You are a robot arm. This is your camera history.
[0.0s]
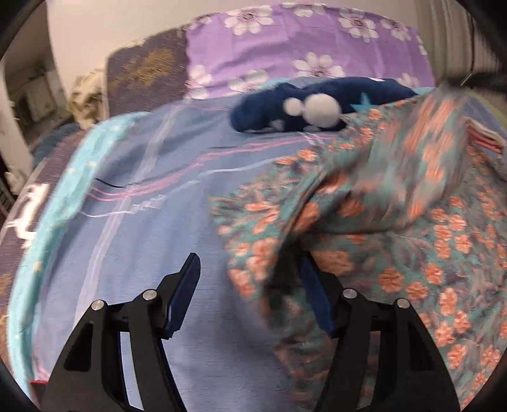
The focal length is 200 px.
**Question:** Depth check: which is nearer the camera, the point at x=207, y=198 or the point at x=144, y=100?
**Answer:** the point at x=207, y=198

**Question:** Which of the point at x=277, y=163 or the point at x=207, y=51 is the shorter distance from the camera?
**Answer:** the point at x=277, y=163

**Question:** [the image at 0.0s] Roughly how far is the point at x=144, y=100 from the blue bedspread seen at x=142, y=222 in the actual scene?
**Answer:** 83.0 centimetres

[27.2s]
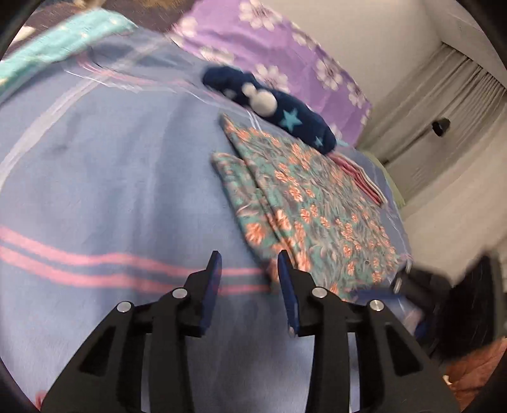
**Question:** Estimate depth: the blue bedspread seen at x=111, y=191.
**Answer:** 12.2 centimetres

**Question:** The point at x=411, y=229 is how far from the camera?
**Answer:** 103.8 centimetres

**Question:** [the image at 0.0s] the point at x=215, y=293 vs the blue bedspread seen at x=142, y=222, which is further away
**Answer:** the blue bedspread seen at x=142, y=222

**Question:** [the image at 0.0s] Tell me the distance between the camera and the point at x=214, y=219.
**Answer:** 15.9 centimetres

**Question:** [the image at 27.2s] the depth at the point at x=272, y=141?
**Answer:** 30.2 centimetres

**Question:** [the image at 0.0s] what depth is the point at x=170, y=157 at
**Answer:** 34.3 centimetres

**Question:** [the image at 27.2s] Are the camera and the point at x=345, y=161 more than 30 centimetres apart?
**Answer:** yes

